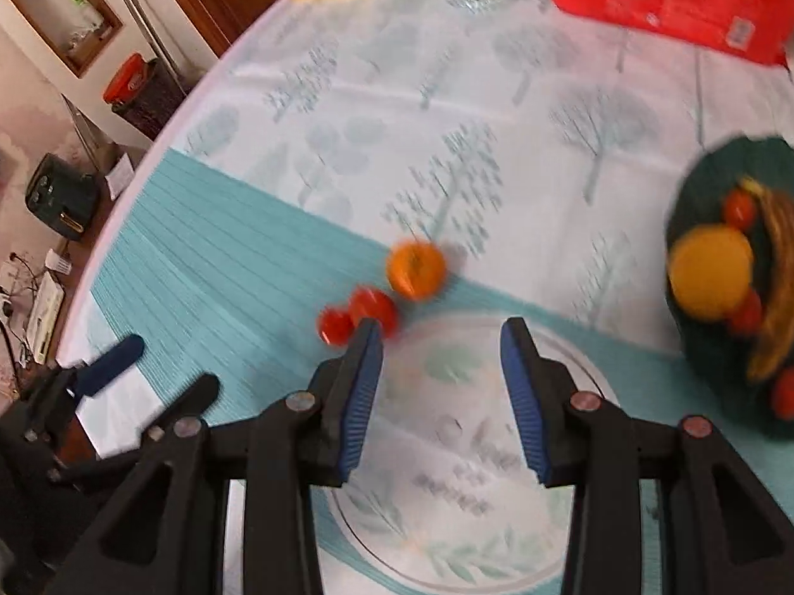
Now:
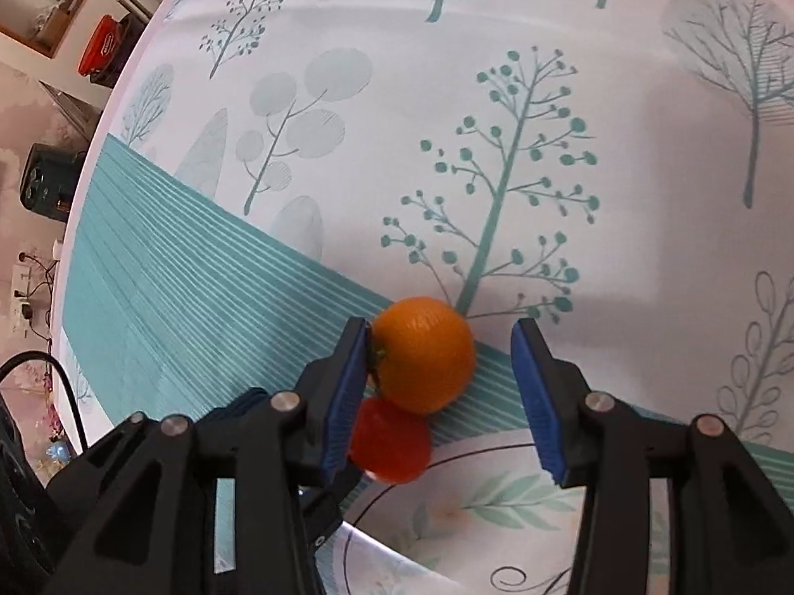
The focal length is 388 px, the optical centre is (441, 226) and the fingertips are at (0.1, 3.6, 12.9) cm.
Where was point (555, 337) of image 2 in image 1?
[475, 265]
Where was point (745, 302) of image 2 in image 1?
[585, 248]
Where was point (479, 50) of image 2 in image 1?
[446, 124]
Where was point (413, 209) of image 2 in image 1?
[403, 202]
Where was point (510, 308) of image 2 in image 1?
[452, 248]
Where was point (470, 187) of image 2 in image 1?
[434, 192]
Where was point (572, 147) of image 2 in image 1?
[489, 174]
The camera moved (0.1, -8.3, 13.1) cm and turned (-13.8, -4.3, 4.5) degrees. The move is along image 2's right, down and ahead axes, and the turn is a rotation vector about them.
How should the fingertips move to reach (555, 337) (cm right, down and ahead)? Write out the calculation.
In image 1: (475, 265)
Lens distortion: small
Without the rotation = (475, 265) rotated by (13.8, 4.3, -4.5) degrees = (504, 167)
Disparity in y = 167 - 337 = -170 px
Pixels from centre = 167 - 226 = -59 px
Depth = (focal length * move down - pixels from centre * move ahead) / disparity = (388 * (-8.3) - (-59) * 13.1) / (-170) = (-3220.4 - (-772.9)) / (-170) = -2447.5 / (-170) = 14.4 cm
Right of the camera ~ 4.5 cm
Down from the camera ~ 4.4 cm
From the fingertips = (right, down, depth) - fingertips = (4.5, 4.4, 14.4) - (0.1, 3.6, 12.9) = (4.4, 0.8, 1.5) cm
Between the fingers? maybe
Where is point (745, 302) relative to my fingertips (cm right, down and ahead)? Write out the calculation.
In image 1: (585, 248)
Lens distortion: too large to triangulate
Depth ~ 11.4 cm
Right of the camera ~ 11.8 cm
Down from the camera ~ 3.0 cm
From the fingertips = (right, down, depth) - fingertips = (11.8, 3.0, 11.4) - (0.1, 3.6, 12.9) = (11.7, -0.6, -1.5) cm
Between the fingers? no
